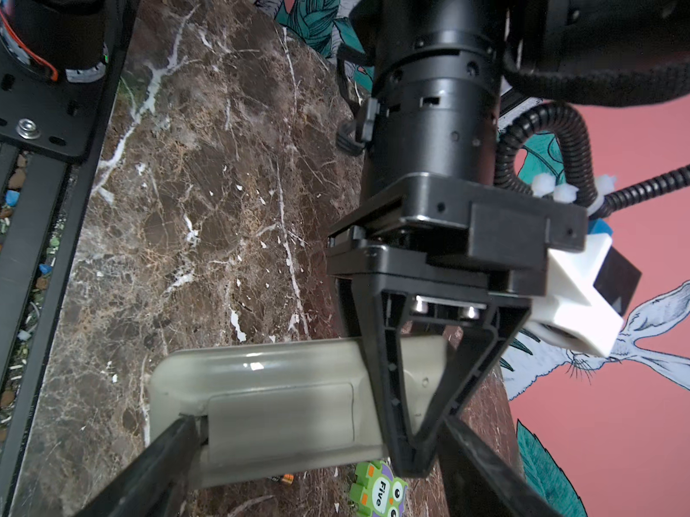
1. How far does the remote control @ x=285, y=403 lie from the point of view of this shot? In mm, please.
107 millimetres
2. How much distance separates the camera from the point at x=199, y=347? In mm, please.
250 millimetres
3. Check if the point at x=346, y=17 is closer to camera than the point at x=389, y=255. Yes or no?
No
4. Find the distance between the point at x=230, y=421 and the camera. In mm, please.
100 millimetres
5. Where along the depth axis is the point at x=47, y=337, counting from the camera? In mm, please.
184 millimetres
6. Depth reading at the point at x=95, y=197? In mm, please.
229 millimetres
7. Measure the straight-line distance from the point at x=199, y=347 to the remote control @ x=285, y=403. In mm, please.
183 millimetres
